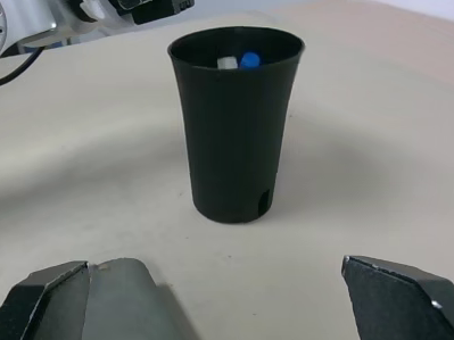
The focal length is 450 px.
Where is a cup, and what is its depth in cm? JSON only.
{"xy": [236, 125], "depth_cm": 25.5}
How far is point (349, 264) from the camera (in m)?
0.103
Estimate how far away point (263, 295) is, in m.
0.262
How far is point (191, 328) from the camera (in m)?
0.243
